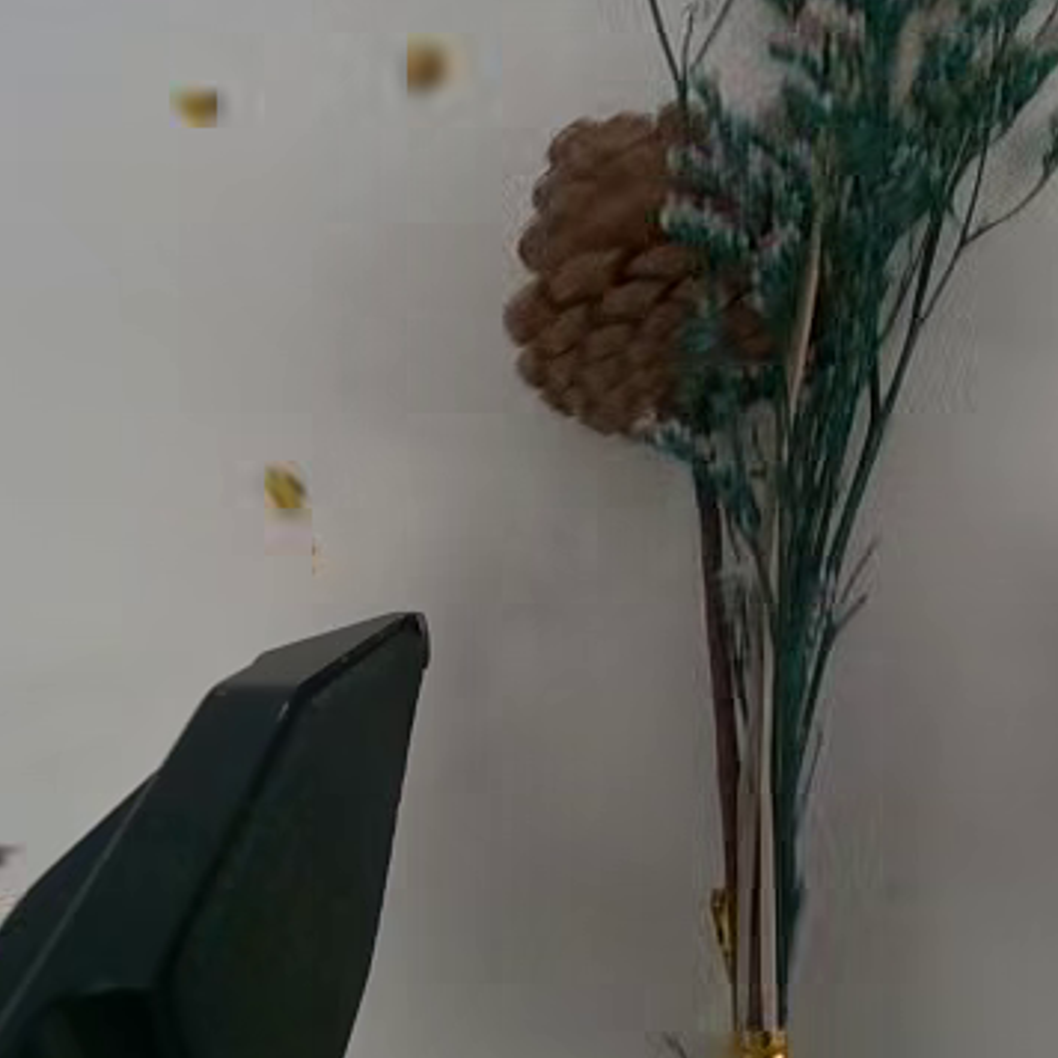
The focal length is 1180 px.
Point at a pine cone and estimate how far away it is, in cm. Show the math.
Location: (595, 325)
Endpoints: (583, 419), (640, 118)
Size in the image = √((640 − 583)² + (419 − 118)²) = 306 px
Actual size ≈ 3.7 cm
Depth = focal length × actual size / size in the image = 1180 × 3.7 / 306 = 14.3 cm
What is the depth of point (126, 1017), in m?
0.06
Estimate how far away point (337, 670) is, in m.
0.09
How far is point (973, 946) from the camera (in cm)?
13.8
